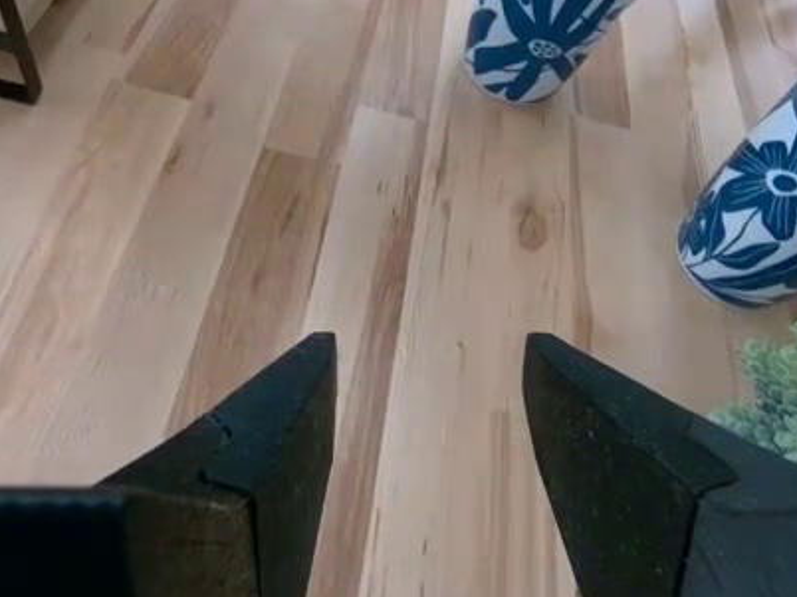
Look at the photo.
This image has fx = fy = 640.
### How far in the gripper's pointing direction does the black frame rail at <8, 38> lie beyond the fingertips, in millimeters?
213 mm

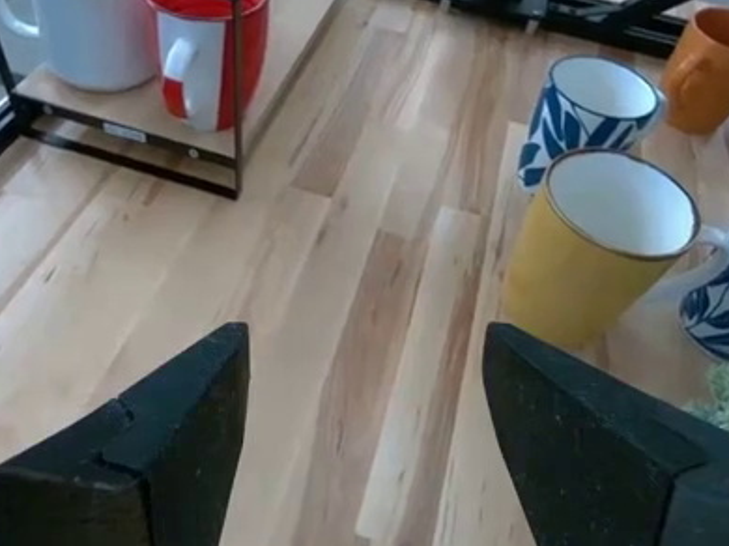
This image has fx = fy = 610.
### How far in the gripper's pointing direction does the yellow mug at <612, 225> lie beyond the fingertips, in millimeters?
274 mm

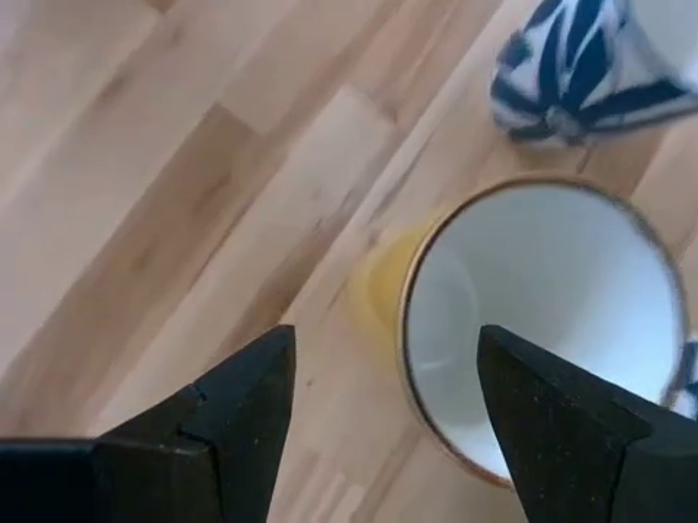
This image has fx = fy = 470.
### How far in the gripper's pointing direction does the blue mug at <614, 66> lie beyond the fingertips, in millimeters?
91 mm

